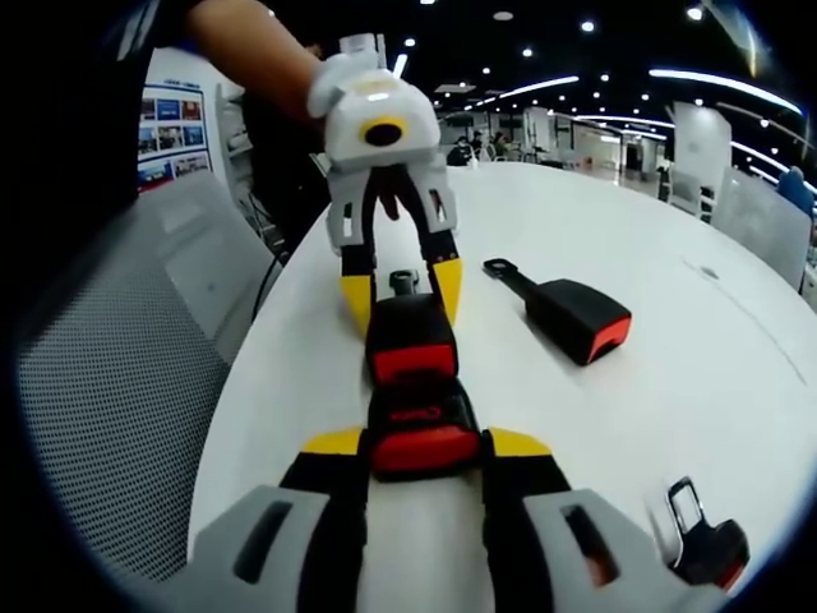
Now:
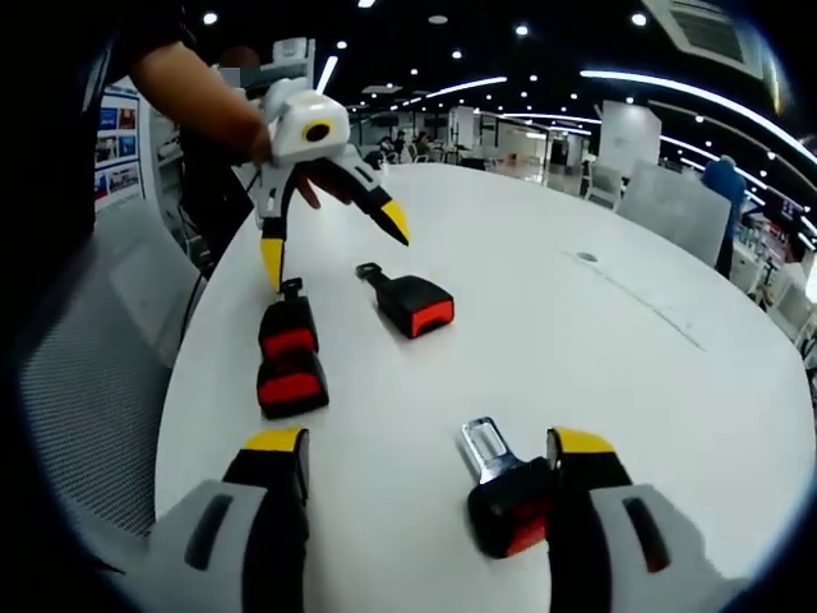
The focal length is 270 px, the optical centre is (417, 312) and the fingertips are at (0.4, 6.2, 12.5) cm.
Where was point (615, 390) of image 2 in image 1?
out of view
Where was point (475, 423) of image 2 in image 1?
[677, 487]
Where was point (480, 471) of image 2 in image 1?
[675, 545]
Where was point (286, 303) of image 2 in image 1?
[400, 301]
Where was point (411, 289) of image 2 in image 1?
[584, 300]
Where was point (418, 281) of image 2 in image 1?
[584, 289]
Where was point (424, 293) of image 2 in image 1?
[600, 306]
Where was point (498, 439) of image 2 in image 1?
[695, 505]
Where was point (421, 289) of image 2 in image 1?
[594, 301]
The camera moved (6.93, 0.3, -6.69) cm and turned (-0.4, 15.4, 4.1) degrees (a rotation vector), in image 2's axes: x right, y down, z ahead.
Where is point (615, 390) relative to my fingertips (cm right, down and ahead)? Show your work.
Match in image 1: out of view, so can't triangulate
Depth by eye ~ 17.8 cm
Right of the camera ~ 17.0 cm
Down from the camera ~ 6.7 cm
Offset = (right, down, depth) - fingertips = (17.0, 6.7, 17.8) - (0.4, 6.2, 12.5) = (16.6, 0.5, 5.3) cm
Between the fingers? no
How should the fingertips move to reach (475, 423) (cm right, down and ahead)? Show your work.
Match in image 1: (677, 487)
Lens distortion: too large to triangulate
Depth by eye ~ 15.7 cm
Right of the camera ~ 3.6 cm
Down from the camera ~ 7.0 cm
Offset = (right, down, depth) - fingertips = (3.6, 7.0, 15.7) - (0.4, 6.2, 12.5) = (3.2, 0.8, 3.2) cm
Between the fingers? no
